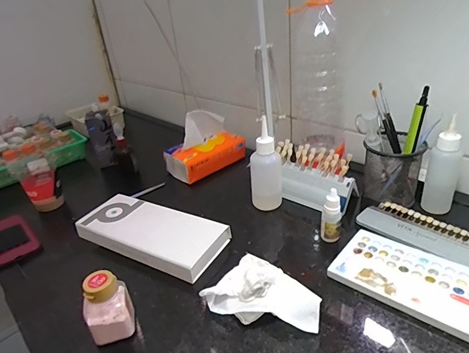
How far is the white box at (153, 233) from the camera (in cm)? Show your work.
Edge pixels: (95, 208), (216, 257)
Real span ≈ 19.0 cm
Span in the image = sqrt((216 - 95)^2 + (257 - 208)^2) = 131 px
Focal length ≈ 340 px
Depth = focal length * real span / span in the image = 340 * 19.0 / 131 = 49.3 cm
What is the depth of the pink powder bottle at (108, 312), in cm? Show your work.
Edge pixels: (104, 269), (104, 345)
Real span ≈ 7.8 cm
Span in the image = 345 - 269 = 76 px
Depth = focal length * real span / span in the image = 340 * 7.8 / 76 = 34.9 cm
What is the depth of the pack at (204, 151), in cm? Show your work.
Edge pixels: (168, 171), (241, 136)
Real span ≈ 19.3 cm
Span in the image = sqrt((241 - 168)^2 + (171 - 136)^2) = 81 px
Depth = focal length * real span / span in the image = 340 * 19.3 / 81 = 81.0 cm
